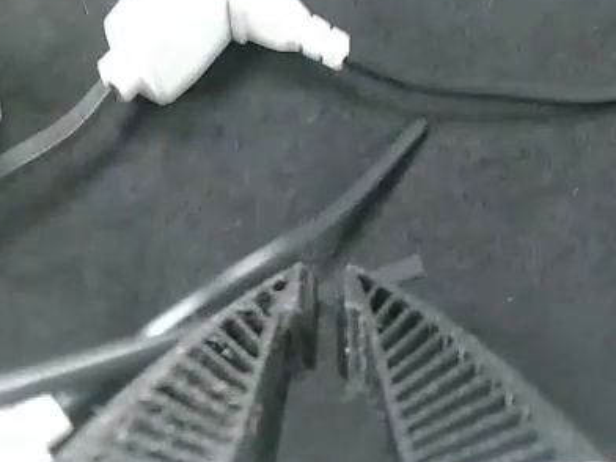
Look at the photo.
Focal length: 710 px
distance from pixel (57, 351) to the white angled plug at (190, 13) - 9.8 cm
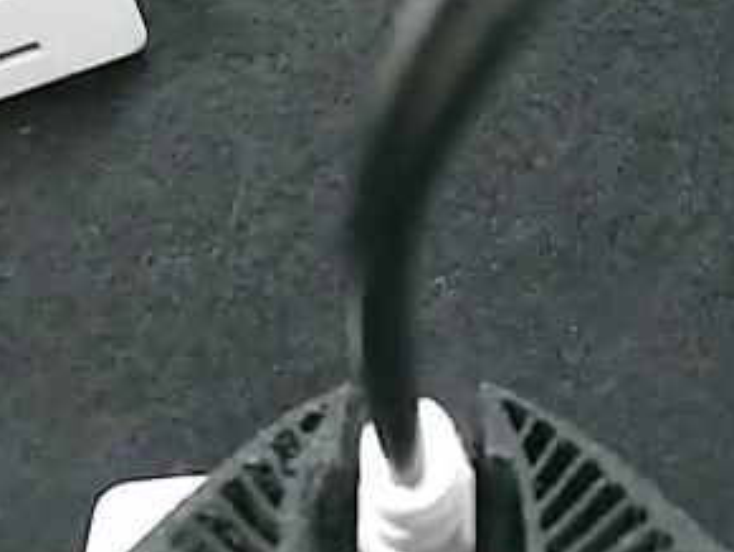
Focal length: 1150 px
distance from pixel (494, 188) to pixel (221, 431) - 5.7 cm
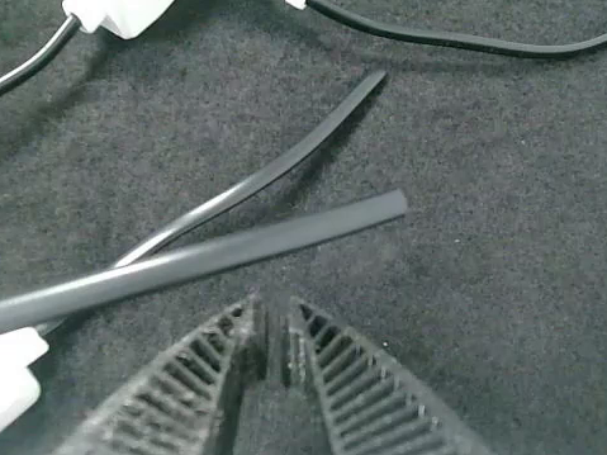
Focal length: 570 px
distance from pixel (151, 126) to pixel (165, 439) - 11.1 cm
